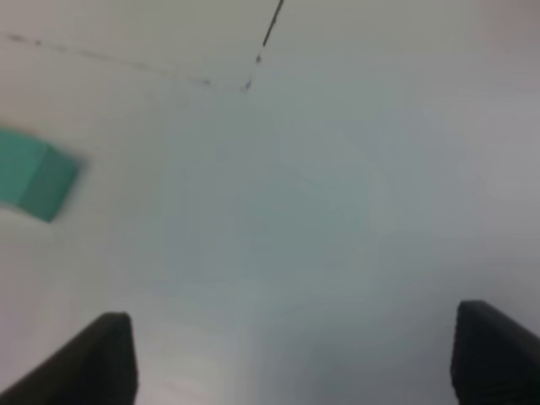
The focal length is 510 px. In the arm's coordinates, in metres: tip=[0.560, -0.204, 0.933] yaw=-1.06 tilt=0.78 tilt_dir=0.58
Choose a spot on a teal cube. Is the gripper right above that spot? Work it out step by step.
Teal cube: pixel (36, 176)
Spot straight below the gripper: (287, 374)
Error right in the picture ≈ -0.137 m
Error up in the picture ≈ 0.105 m
Picture right, in the arm's axes = (cos(yaw), sin(yaw)) = (cos(-1.06), sin(-1.06)) = (0.489, -0.872)
Picture up, in the arm's axes = (-sin(yaw), cos(yaw)) = (0.872, 0.489)
Move = error right × picture right + error up × picture up = -0.137 × (0.489, -0.872) + 0.105 × (0.872, 0.489) = (0.025, 0.171) m
Target = tip + move = (0.560, -0.204) + (0.025, 0.171) = (0.585, -0.033) m
Length of the move = √(0.025² + 0.171²) = 0.173 m
Lined up (within 0.02 m)? 0.173 ≥ 0.02, so no
